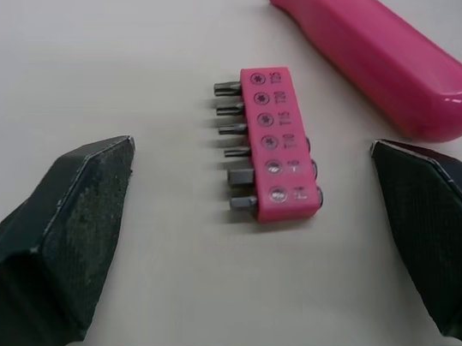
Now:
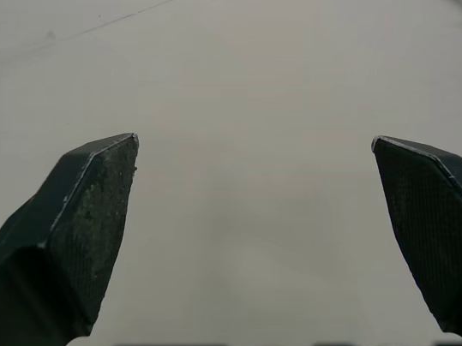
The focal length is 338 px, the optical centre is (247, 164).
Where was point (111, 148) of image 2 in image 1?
on the gripper
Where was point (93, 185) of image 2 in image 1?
on the gripper
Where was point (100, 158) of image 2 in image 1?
on the gripper
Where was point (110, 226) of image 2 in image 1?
on the gripper
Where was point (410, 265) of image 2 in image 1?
on the gripper
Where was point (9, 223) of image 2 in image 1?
on the gripper
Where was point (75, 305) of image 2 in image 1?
on the gripper
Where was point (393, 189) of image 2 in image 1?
on the gripper
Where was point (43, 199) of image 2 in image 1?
on the gripper
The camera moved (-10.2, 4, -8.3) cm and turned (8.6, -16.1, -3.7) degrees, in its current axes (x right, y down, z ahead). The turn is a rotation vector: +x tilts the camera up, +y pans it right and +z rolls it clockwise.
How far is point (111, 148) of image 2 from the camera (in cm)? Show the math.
In image 1: it moves with the camera, so can't triangulate
Depth ~ 7.8 cm
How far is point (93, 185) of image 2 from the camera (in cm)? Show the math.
In image 1: it moves with the camera, so can't triangulate
Depth ~ 6.7 cm
